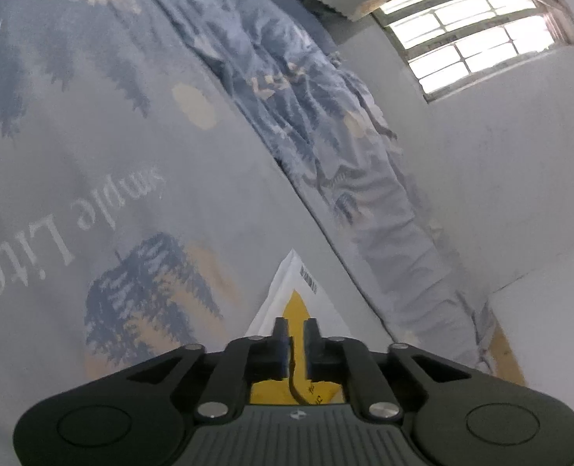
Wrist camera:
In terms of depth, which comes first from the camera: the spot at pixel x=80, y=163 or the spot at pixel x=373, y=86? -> the spot at pixel x=80, y=163
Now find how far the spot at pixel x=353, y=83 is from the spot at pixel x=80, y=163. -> about 107.1 cm
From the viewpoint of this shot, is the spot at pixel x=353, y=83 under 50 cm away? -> no
